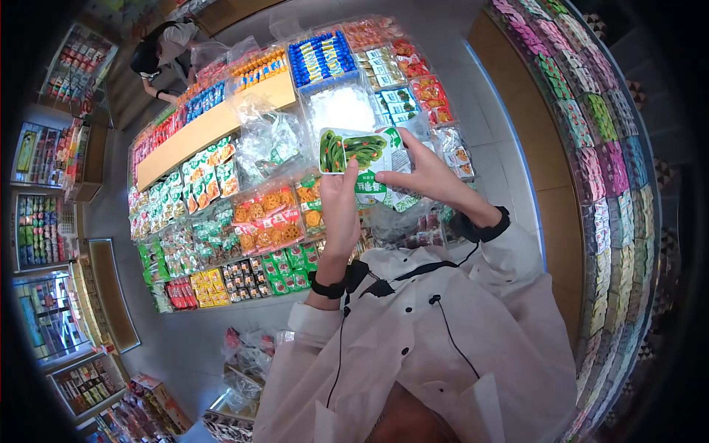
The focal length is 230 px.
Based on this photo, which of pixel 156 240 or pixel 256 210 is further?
pixel 156 240

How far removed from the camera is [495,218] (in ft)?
0.947

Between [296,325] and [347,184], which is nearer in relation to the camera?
[347,184]

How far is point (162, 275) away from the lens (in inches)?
35.07

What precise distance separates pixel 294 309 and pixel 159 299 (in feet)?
4.568

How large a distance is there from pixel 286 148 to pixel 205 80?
2.627 ft

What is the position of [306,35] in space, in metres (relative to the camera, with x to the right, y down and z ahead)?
(-0.216, -0.887, 0.791)

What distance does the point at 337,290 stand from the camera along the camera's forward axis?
1.252 feet

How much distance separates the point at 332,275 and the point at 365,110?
1.920ft

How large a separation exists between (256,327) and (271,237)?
1.348 m

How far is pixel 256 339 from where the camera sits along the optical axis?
1.557m

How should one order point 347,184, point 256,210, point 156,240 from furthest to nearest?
1. point 156,240
2. point 256,210
3. point 347,184

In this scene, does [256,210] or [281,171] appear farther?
[256,210]

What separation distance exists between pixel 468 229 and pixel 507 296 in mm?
136

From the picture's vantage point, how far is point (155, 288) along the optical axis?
41.90 inches

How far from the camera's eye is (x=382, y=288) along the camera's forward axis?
44.4 cm

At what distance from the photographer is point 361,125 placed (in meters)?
0.715

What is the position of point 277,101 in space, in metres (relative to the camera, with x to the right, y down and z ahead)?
(-0.229, -0.369, 0.601)

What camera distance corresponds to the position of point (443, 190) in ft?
0.950

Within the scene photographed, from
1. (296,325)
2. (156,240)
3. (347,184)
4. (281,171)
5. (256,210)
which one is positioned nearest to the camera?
(347,184)

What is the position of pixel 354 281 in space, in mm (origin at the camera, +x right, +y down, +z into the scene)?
(4, 112, 410)

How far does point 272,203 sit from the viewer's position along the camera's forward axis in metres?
0.769

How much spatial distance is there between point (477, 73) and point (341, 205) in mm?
2009
